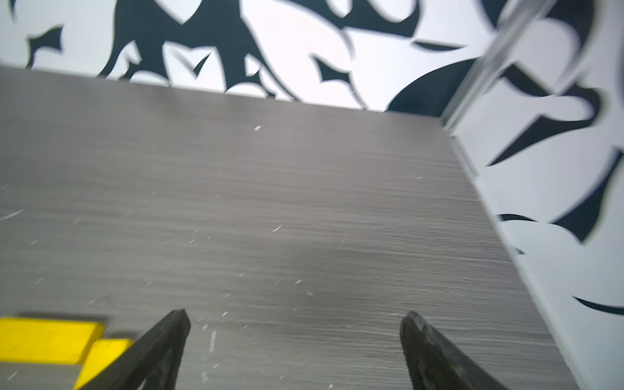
how far left or right do the fingers have to go to be in line with the yellow bar located at (44, 342)
Use m. Tell me briefly.
=> Should be 0.243 metres to the left.
What vertical correction in the tool frame aligns the tool tip with the yellow bar located at (44, 342), in m? Tell me briefly.
=> 0.116 metres down in the wrist view.
Along the tool's pointing axis, how far past the tip is the yellow bar located at (44, 342), in m? Answer in a sentence.
=> It's 0.060 metres.
